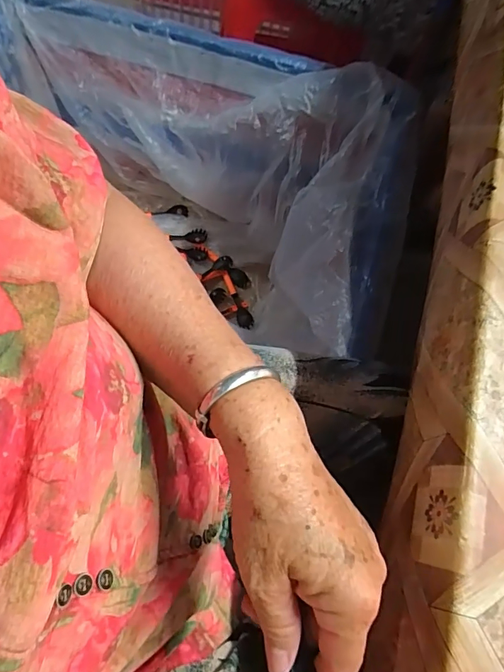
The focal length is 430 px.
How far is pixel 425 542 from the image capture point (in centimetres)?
27.8

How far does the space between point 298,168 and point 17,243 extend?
727 millimetres

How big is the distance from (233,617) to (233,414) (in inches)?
10.61

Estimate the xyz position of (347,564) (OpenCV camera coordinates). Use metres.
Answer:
(0.044, 0.108, 0.199)

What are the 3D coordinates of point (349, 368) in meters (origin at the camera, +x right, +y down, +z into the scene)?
(0.106, 0.041, 0.495)

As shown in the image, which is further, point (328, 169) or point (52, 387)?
point (328, 169)

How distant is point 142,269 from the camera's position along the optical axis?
257mm

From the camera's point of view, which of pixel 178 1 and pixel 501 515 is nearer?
pixel 501 515

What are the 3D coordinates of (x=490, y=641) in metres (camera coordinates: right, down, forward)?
(0.130, 0.171, 0.239)

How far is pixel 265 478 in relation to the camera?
0.675 ft

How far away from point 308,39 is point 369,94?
0.26 meters

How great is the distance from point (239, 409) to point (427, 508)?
163 mm

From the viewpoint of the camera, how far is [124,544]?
24.0 cm

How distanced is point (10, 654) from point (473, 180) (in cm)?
45.5

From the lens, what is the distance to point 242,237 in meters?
1.11

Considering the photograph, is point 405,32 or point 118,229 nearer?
point 118,229

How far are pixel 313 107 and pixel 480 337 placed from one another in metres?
0.60

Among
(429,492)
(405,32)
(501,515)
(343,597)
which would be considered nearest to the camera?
(343,597)

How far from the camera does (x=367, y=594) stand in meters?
0.20

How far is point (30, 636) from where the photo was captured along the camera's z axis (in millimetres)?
149

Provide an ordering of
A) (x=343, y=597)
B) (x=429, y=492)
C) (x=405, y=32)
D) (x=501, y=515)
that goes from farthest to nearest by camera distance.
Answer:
(x=405, y=32) > (x=429, y=492) > (x=501, y=515) > (x=343, y=597)

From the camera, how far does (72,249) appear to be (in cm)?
19.3

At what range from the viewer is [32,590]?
15.0 centimetres
